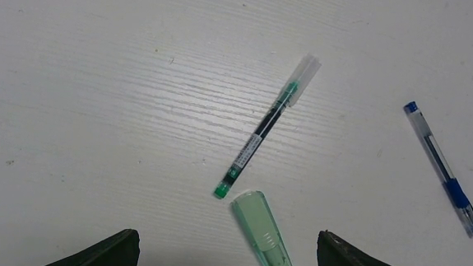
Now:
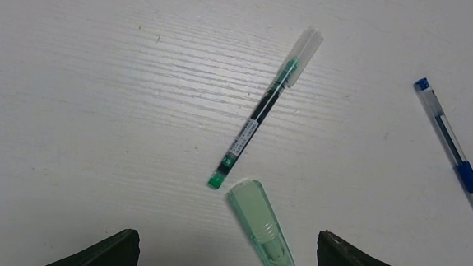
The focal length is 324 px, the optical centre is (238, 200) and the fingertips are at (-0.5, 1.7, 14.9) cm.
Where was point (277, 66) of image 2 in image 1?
[279, 88]
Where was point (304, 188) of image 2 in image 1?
[304, 199]
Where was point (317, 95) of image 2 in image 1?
[316, 114]
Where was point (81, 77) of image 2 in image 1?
[101, 92]
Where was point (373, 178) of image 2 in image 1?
[367, 192]
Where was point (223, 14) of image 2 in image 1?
[231, 40]
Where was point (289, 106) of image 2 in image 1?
[289, 124]
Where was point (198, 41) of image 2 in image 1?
[208, 64]
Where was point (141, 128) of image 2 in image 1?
[154, 140]
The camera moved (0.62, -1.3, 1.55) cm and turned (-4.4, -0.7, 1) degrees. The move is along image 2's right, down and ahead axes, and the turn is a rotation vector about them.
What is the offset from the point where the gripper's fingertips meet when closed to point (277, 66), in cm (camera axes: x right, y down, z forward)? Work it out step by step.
Match in image 1: (279, 88)
Lens distortion: small
Corrected for the turn = (279, 88) rotated by (4.4, 0.7, -1) degrees = (282, 58)
Shift in y = 58 - 66 = -8 px, too small to triangulate
Depth by eye ~ 24.5 cm
Right of the camera = (x - centre x) * depth / focal length = (277 - 238) * 24.5 / 324 = 2.9 cm
Down from the camera = (y - centre y) * depth / focal length = (66 - 200) * 24.5 / 324 = -10.1 cm
From the fingertips = (right, down, depth) - fingertips = (2.9, -10.1, 24.5) - (-0.5, 1.7, 14.9) = (3.4, -11.8, 9.6) cm
Is that point where the fingertips would close? no
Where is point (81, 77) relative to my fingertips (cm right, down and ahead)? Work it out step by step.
Match in image 1: (101, 92)
Lens distortion: small
Corrected for the turn = (101, 92) rotated by (4.4, 0.7, -1) degrees = (100, 67)
Shift in x = 100 - 81 = 19 px
Pixels from centre = 100 - 238 = -138 px
Depth = (focal length * move right - pixels from centre * move ahead) / shift = (324 * 0.62 - (-138) * 1.55) / 19 = (200.88 - (-213.9)) / 19 = 414.78 / 19 = 21.8 cm
Right of the camera = (x - centre x) * depth / focal length = (81 - 238) * 21.8 / 324 = -10.6 cm
Down from the camera = (y - centre y) * depth / focal length = (77 - 200) * 21.8 / 324 = -8.3 cm
From the fingertips = (right, down, depth) - fingertips = (-10.6, -8.3, 21.8) - (-0.5, 1.7, 14.9) = (-10.1, -10.0, 6.9) cm
Is that point where the fingertips would close? no
